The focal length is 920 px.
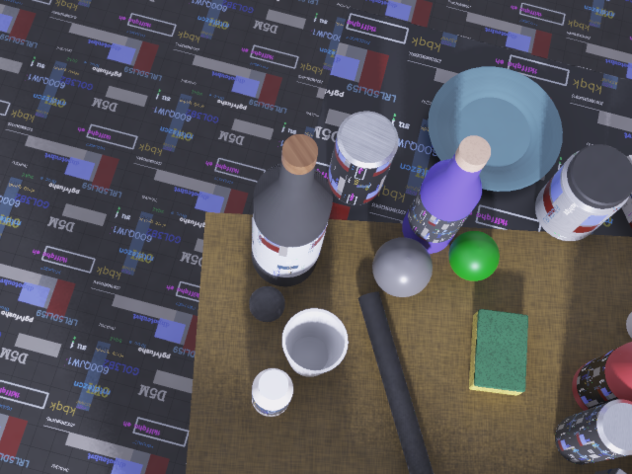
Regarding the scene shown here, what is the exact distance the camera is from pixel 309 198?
32.78 inches

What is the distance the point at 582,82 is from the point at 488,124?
0.14 meters

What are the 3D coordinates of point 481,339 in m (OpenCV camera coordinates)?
(0.181, 0.112, 1.009)

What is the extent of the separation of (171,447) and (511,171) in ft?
3.50

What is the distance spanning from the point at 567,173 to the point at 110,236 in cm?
124.2

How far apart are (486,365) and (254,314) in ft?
0.85

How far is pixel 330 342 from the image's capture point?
999 mm

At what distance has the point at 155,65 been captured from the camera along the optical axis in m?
2.13

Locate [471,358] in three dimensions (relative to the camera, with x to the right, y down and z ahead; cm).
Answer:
(17.3, 13.6, 102.4)

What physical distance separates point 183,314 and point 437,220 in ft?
3.59

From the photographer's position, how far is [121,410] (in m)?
1.89

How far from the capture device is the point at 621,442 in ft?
2.89

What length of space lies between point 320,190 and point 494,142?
347 mm

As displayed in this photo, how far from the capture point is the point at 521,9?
7.401ft

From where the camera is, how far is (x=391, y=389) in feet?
3.25

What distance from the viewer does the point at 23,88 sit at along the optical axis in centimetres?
209.1

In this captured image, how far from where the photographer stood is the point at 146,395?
190.0cm

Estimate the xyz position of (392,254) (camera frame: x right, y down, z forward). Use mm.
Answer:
(83, 19, 996)
